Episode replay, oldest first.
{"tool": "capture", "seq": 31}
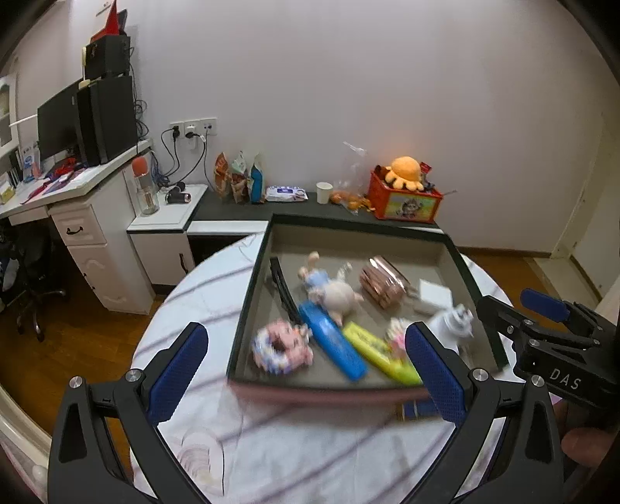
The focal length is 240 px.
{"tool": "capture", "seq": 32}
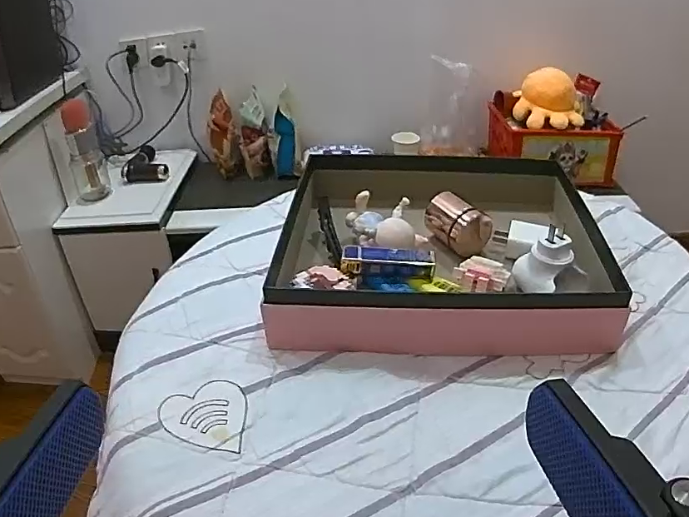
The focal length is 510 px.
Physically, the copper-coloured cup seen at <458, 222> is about 0.069 meters in length.
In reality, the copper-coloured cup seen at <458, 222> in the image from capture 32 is 0.049 meters wide.
